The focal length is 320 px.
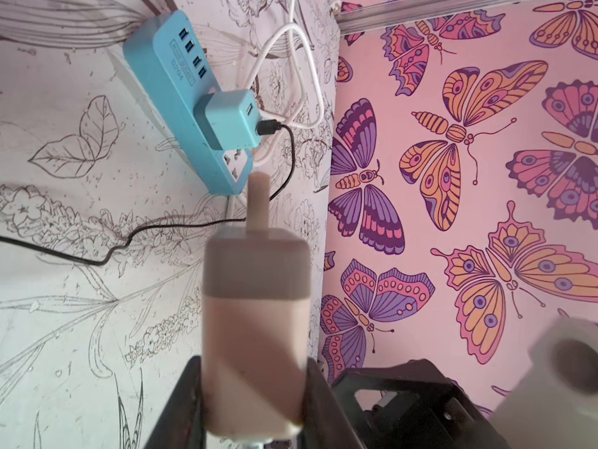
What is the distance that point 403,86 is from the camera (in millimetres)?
708

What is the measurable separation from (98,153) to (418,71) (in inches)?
26.90

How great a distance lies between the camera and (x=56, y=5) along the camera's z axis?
16.2cm

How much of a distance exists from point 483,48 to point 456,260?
15.44 inches

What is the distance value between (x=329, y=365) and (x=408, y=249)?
29.5 centimetres

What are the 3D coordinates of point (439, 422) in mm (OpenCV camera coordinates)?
(82, 110, 218)

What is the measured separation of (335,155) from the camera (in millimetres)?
755

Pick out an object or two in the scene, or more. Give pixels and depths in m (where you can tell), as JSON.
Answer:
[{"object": "black cable", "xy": [11, 238]}, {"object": "teal adapter", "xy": [227, 121], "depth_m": 0.236}, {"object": "blue power strip", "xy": [179, 94], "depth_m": 0.225}, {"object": "pink charger plug", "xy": [253, 304], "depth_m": 0.076}]

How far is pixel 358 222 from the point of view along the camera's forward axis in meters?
0.74

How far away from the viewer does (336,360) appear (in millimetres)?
748

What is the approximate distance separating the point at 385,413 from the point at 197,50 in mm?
277

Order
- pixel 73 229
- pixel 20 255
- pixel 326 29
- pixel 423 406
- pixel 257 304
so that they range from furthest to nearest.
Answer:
pixel 326 29 > pixel 423 406 > pixel 73 229 > pixel 20 255 > pixel 257 304

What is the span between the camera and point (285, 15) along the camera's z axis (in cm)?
45.3

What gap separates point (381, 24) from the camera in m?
0.72

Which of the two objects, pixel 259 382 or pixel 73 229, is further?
pixel 73 229

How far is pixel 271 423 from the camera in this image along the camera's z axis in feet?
0.27

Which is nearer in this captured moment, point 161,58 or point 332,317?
point 161,58

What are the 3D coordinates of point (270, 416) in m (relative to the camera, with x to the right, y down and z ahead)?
(-0.008, 0.043, 0.081)
